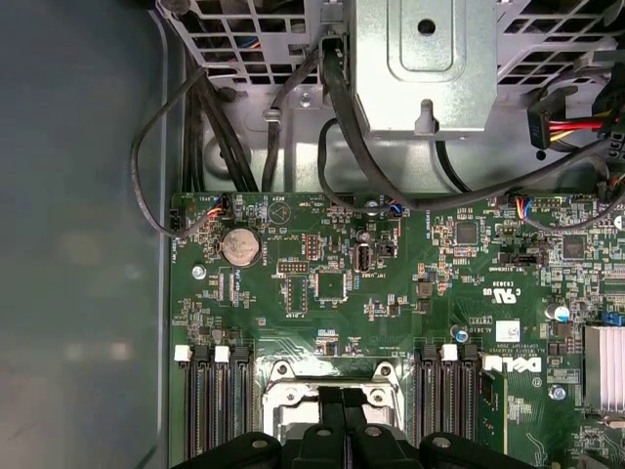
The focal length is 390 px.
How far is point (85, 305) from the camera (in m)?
0.142
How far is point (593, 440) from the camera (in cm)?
20.6
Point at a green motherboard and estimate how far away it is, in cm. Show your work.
Location: (474, 305)
Edges: (171, 328), (583, 331)
Size in pixels = √((583 − 171)² + (331 − 328)²) = 412 px
Real size ≈ 22.4 cm
Depth = focal length × real size ÷ size in pixels = 390 × 22.4 ÷ 412 = 21.2 cm
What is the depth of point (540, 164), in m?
0.223
